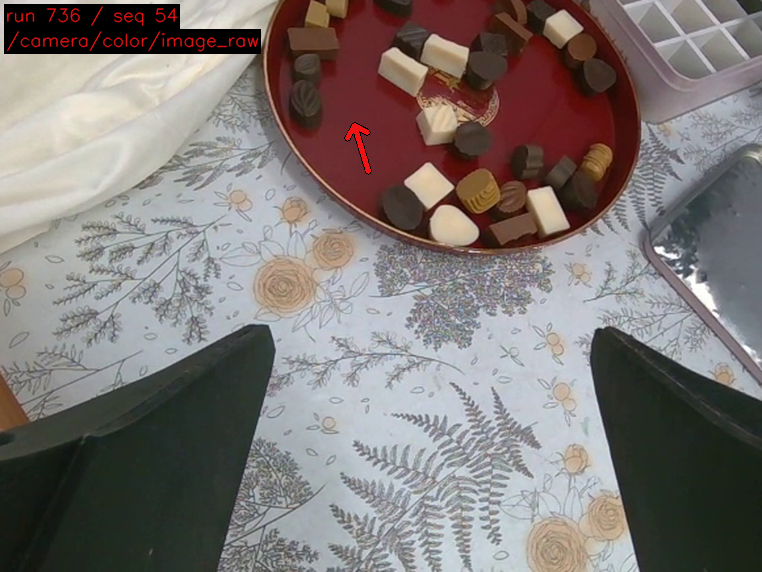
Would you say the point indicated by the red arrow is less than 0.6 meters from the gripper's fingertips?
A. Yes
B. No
A

